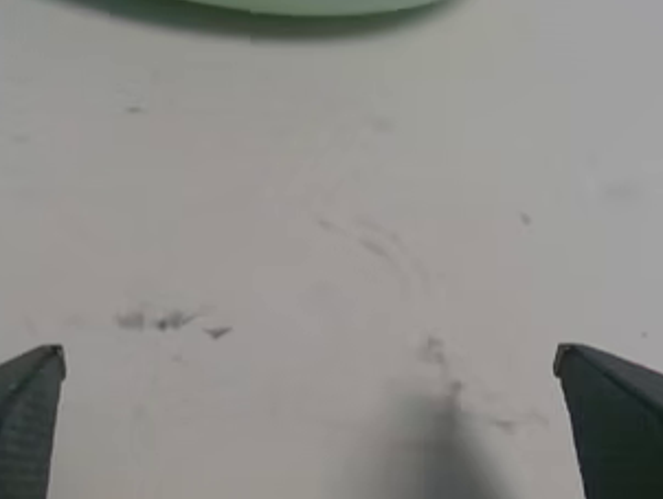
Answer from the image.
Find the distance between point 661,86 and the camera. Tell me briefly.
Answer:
The camera is separated from point 661,86 by 24.9 centimeters.
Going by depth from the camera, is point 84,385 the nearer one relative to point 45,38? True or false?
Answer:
true
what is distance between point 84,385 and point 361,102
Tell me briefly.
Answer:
The 3D distance between point 84,385 and point 361,102 comes to 10.3 centimeters.
